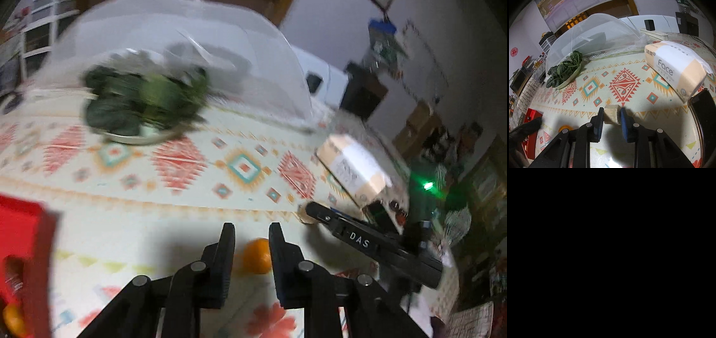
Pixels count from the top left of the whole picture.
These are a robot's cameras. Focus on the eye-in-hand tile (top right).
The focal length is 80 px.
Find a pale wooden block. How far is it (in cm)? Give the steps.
Position in the image: (611, 114)
Edge pixels: (612, 124), (612, 104)
Apparent size = 124 - 104 = 20 px
Actual size ~ 3.0 cm
Distance from the camera = focal length * actual size / apparent size = 80 * 3.0 / 20 = 12.0 cm
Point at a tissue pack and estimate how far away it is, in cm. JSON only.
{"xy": [676, 68], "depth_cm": 8.9}
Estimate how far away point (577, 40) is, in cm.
29.9
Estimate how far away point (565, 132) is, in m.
0.06
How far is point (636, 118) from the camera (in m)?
0.12
